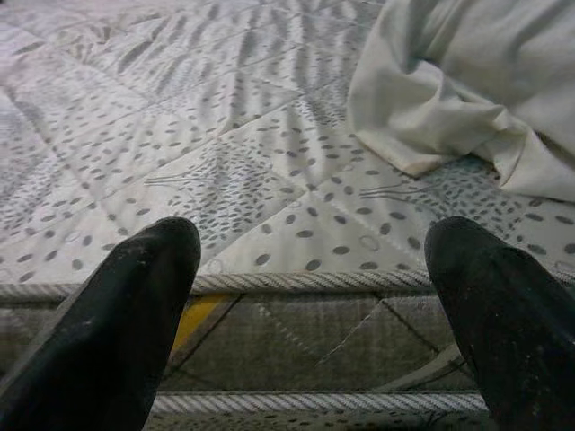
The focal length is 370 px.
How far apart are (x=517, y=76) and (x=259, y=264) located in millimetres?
175

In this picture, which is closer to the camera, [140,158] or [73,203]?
[73,203]

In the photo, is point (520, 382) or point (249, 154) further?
point (249, 154)

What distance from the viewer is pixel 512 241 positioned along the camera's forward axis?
0.640 ft

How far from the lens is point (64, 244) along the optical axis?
8.69 inches

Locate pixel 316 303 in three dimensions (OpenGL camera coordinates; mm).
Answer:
(13, -44, -186)

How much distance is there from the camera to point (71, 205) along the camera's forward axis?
0.248 meters

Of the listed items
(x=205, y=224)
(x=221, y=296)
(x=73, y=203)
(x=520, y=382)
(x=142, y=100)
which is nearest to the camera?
(x=520, y=382)

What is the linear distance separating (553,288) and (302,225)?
15.6 centimetres

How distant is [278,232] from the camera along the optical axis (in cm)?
21.2

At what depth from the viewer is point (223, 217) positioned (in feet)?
0.738

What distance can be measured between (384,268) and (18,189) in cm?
26.5

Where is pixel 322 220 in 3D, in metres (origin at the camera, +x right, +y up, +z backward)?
(0.019, -0.002, -0.216)

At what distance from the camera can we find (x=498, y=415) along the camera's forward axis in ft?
0.225

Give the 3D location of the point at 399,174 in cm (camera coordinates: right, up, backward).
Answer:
(7.3, 2.8, -24.3)

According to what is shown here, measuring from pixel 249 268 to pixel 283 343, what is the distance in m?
0.044

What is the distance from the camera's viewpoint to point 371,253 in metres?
0.196

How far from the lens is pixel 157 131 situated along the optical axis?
12.18 inches

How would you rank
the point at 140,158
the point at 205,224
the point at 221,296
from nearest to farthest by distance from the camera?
the point at 221,296, the point at 205,224, the point at 140,158

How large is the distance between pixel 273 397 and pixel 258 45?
15.56 inches

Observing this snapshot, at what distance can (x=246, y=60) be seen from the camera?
16.19 inches

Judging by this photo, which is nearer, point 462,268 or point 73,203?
point 462,268

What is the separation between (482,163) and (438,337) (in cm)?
12.6
